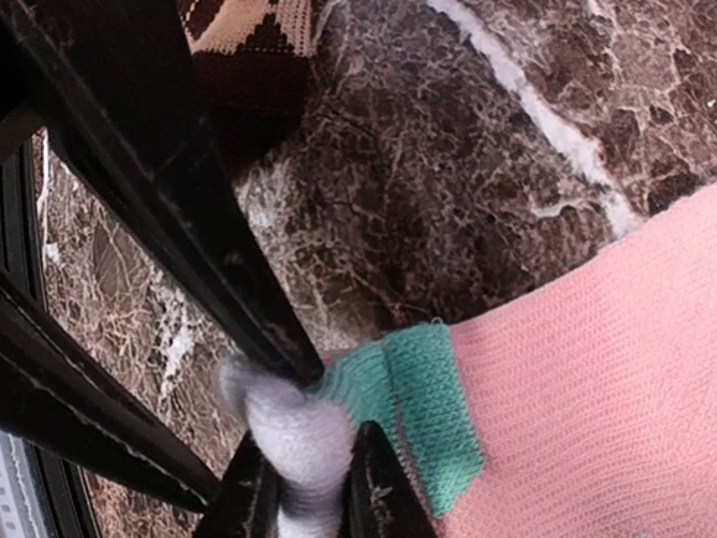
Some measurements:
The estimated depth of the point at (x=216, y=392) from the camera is 5.6 inches.
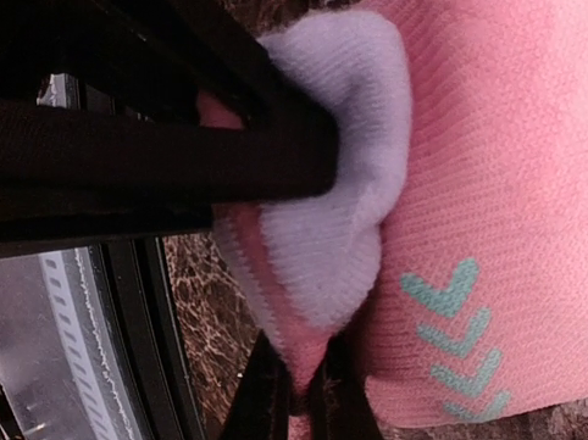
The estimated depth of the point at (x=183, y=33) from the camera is 2.3 inches.
